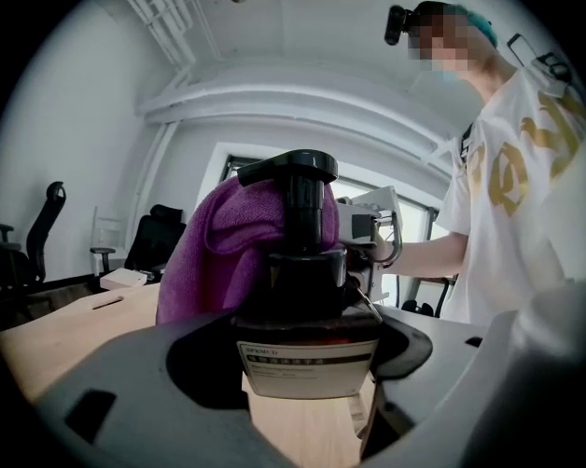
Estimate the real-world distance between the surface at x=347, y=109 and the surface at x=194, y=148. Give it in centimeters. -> The segment joining the surface at x=347, y=109 and the surface at x=194, y=148 has a length of 149.4 centimeters.
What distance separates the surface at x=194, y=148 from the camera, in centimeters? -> The surface at x=194, y=148 is at a depth of 120.6 centimeters.
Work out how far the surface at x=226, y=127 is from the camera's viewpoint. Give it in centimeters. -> From the viewpoint of this photo, the surface at x=226, y=127 is 118.5 centimeters away.
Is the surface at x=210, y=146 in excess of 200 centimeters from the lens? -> No.
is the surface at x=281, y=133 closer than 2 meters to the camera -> Yes.
